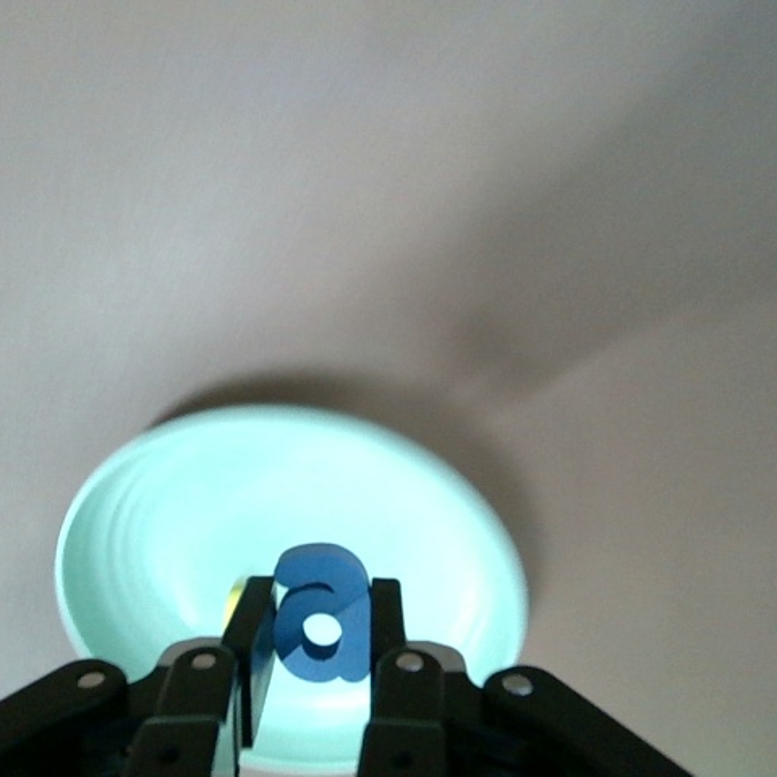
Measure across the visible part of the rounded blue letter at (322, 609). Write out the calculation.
True size ≈ 3.3 cm
Edge pixels: (322, 544), (322, 682)
Size in pixels = 682 - 544 = 138 px
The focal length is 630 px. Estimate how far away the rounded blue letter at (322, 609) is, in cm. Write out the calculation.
Distance from the camera = focal length * true size / size in pixels = 630 * 3.3 / 138 = 15.1 cm
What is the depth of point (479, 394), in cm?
24.5
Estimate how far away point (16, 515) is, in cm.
28.9
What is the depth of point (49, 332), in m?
0.249
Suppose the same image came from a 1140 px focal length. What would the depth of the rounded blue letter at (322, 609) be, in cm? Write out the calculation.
Distance from the camera = focal length * true size / size in pixels = 1140 * 3.3 / 138 = 27.3 cm
